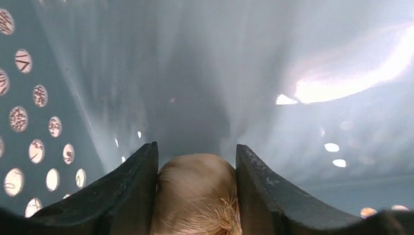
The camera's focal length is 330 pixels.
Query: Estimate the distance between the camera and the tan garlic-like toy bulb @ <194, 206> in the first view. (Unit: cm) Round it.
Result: ~12 cm
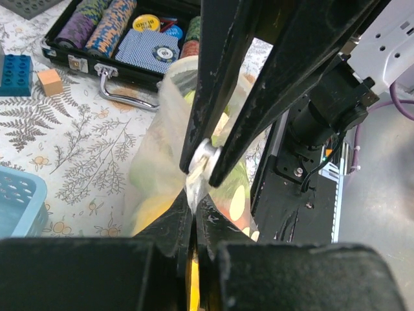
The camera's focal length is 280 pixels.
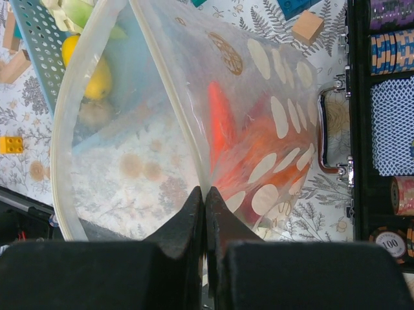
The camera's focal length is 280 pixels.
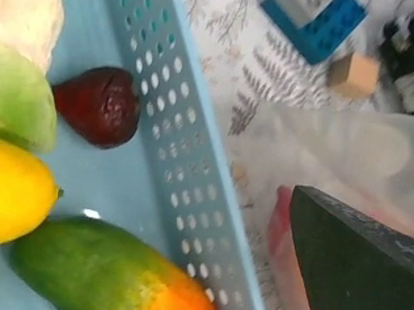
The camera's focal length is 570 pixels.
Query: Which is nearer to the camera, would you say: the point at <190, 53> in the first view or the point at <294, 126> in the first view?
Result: The point at <190, 53> in the first view
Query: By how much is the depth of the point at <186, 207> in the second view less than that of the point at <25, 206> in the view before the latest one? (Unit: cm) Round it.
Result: 42 cm
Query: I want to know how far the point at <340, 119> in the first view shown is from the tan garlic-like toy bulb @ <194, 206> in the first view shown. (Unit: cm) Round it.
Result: ~8 cm
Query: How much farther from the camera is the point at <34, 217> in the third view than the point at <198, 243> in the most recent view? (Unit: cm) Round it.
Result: 17 cm
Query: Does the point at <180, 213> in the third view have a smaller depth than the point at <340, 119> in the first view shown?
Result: Yes
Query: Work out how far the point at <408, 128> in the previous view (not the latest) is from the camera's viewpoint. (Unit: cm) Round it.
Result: ~28 cm
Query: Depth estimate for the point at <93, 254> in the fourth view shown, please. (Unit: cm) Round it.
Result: ~30 cm
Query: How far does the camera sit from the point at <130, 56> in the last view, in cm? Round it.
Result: ~37 cm
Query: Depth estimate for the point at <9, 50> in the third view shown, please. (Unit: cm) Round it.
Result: ~54 cm
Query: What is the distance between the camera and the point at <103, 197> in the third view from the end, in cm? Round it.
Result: ~34 cm
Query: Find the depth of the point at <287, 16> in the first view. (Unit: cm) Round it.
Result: ~13 cm
